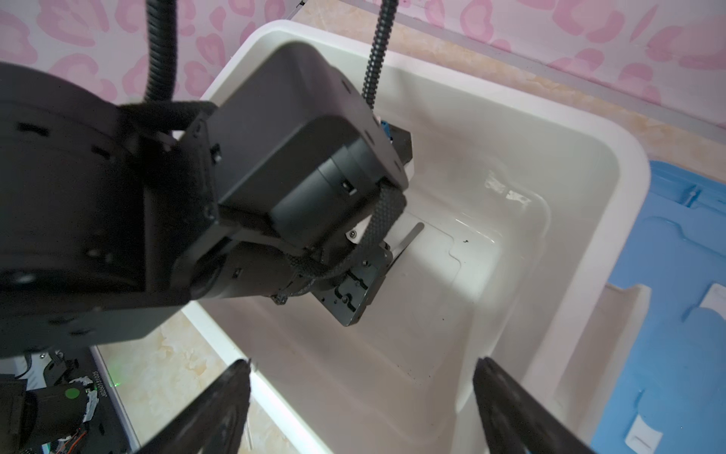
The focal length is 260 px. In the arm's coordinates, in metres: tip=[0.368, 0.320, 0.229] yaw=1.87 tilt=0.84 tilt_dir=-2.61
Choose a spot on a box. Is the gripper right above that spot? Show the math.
Box: at (490, 129)
Spot straight below the gripper: (405, 340)
Offset right in the image ≈ 0.082 m
Offset up in the image ≈ 0.141 m
Image right, in the arm's axes = (cos(yaw), sin(yaw)) = (cos(1.87), sin(1.87)) = (-0.295, 0.956)
Image up, in the arm's axes = (-sin(yaw), cos(yaw)) = (-0.956, -0.295)
Move = offset right × image right + offset up × image up = 0.082 × (-0.295, 0.956) + 0.141 × (-0.956, -0.295) = (-0.159, 0.037) m
New position = tip + move = (0.368, 0.320) + (-0.159, 0.037) = (0.209, 0.357) m
Distance to move = √((-0.159)² + 0.037²) = 0.163 m
Lined up (within 0.02 m)? 0.163 ≥ 0.02, so no
